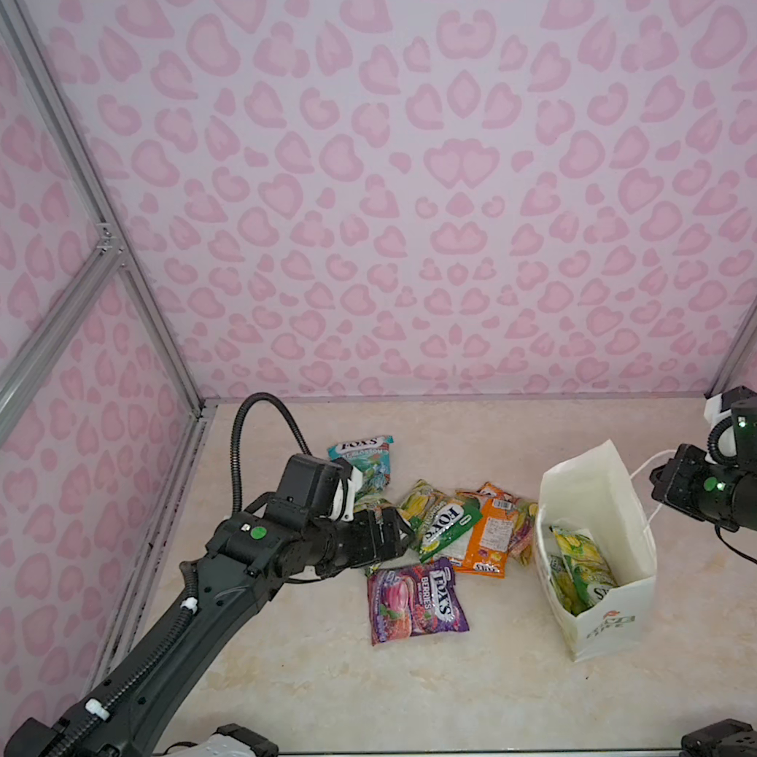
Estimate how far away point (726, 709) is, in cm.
82.2
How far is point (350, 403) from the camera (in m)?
1.237
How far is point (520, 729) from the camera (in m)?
0.805
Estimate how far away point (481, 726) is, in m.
0.802
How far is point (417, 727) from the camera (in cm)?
80.3
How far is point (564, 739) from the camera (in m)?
0.799
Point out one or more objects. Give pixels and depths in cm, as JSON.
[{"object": "purple Fox's candy bag", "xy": [405, 600], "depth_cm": 88.8}]
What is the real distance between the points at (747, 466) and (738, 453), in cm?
1.5
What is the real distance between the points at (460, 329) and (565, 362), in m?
0.254
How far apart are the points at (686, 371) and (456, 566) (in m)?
0.711
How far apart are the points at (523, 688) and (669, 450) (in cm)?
59.1
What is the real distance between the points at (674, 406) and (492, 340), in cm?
44.9
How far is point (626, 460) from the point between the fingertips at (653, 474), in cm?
6.5
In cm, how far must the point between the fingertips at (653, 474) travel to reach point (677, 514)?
8.5
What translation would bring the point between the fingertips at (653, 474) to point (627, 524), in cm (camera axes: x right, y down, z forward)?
-0.8, 7.2, 6.5
